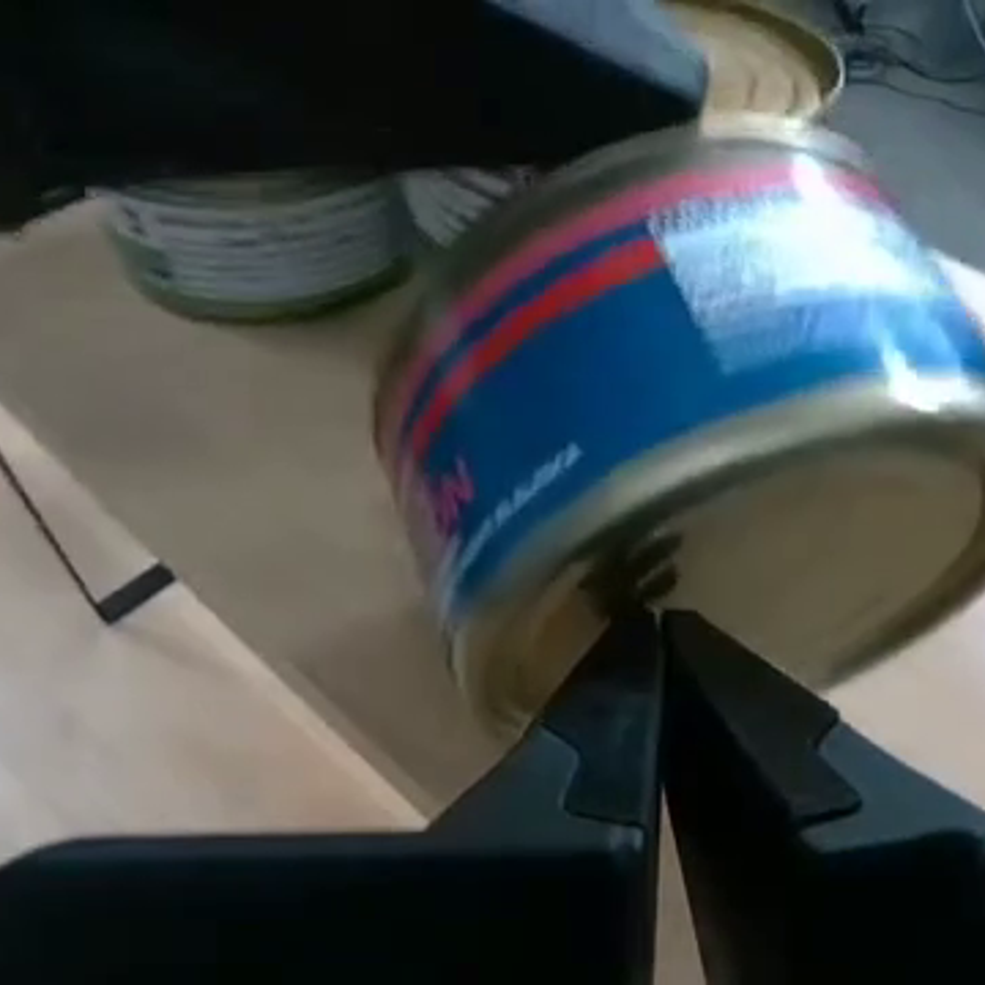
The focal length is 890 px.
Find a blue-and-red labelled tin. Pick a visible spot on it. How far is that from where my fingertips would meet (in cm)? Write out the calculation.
Where the fingertips would meet: pixel (671, 645), depth ≈ 10.9 cm
Blue-and-red labelled tin: pixel (696, 378), depth ≈ 9.0 cm
Ahead = object depth − fingertip depth = 9.0 − 10.9 = -1.9 cm
Right of the fingertips ≈ 0.1 cm
Down from the fingertips ≈ -3.0 cm
Distance = √(ahead² + right² + down²) = √((-1.9)² + 0.1² + (-3.0)²) = 3.6 cm
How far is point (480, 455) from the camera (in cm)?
9.8
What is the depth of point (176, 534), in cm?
16.8
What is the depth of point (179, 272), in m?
0.186
